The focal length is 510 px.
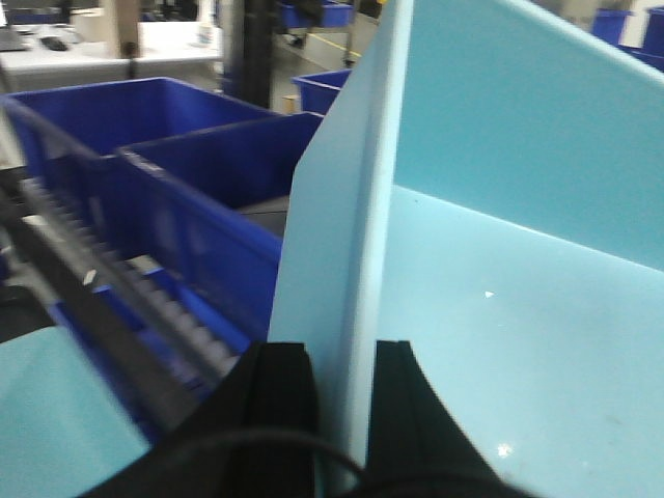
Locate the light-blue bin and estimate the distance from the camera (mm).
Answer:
[498, 312], 226 mm

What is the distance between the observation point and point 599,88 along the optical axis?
21.1 cm

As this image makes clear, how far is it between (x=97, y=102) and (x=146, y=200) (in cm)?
46.6

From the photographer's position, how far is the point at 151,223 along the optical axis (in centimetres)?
67.5

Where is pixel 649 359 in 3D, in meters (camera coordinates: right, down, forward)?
(0.156, 0.063, 0.244)

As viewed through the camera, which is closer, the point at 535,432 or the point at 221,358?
the point at 535,432

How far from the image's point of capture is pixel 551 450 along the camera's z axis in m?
0.200

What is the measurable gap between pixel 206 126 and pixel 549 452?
3.087ft

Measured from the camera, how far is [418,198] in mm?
237

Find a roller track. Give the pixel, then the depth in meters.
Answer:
(157, 312), 0.708 meters

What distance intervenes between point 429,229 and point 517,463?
0.322 ft

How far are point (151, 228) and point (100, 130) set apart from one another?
1.474 feet

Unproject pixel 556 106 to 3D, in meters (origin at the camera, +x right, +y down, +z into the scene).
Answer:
(0.100, -0.050, 0.217)

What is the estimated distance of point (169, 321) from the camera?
69.3cm

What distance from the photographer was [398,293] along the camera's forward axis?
212 mm

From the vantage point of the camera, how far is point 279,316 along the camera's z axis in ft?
0.637

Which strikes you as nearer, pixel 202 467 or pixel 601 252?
pixel 202 467

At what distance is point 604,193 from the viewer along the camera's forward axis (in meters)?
0.243

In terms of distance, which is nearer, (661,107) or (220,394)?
(220,394)
